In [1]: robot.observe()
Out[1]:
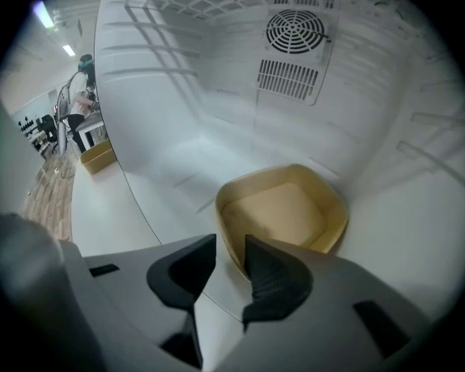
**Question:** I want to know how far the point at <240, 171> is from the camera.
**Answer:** 214 mm.

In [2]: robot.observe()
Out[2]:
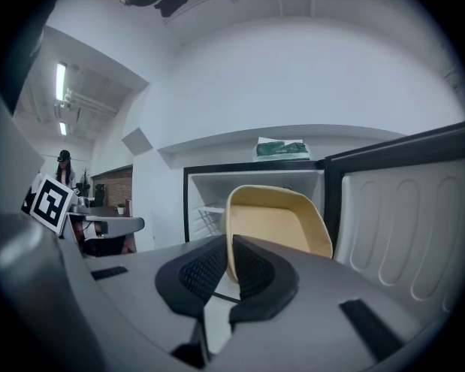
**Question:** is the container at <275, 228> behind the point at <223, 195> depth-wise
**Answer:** No.

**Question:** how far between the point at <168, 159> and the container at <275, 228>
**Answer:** 1026 mm.

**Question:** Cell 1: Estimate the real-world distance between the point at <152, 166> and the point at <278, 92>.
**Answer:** 264 mm.

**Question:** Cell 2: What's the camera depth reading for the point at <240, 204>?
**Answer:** 151 mm.

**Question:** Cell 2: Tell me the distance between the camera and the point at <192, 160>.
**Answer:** 854 mm.

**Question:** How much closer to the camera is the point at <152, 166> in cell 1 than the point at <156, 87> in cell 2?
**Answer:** 472 mm.

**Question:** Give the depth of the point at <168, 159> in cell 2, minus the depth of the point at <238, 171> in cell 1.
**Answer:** 697 mm.

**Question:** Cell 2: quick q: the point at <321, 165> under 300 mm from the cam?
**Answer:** Yes.

